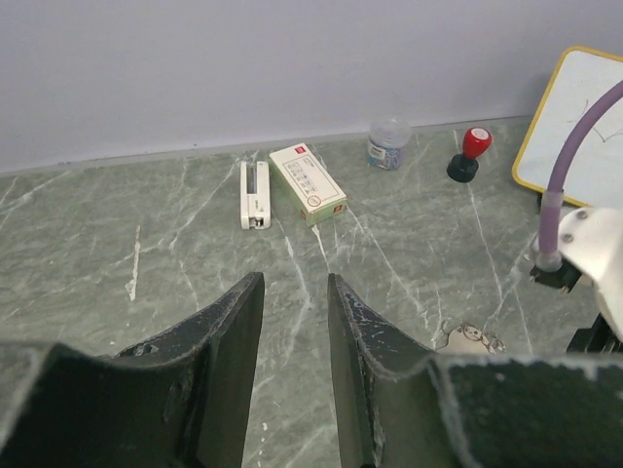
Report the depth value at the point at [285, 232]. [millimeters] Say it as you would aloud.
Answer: four hundred ninety millimetres
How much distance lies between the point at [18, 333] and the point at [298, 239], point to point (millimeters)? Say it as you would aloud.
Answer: three hundred nineteen millimetres
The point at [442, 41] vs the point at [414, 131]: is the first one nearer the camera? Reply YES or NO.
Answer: YES
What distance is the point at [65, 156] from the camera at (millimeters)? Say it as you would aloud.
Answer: five hundred fifty millimetres
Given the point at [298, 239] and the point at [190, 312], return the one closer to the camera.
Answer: the point at [190, 312]
